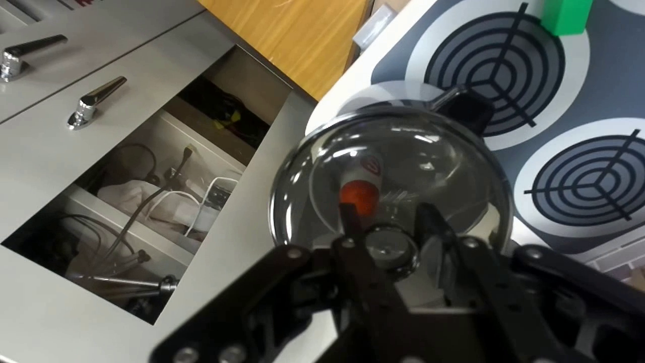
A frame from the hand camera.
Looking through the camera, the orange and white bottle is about 7.0 in away.
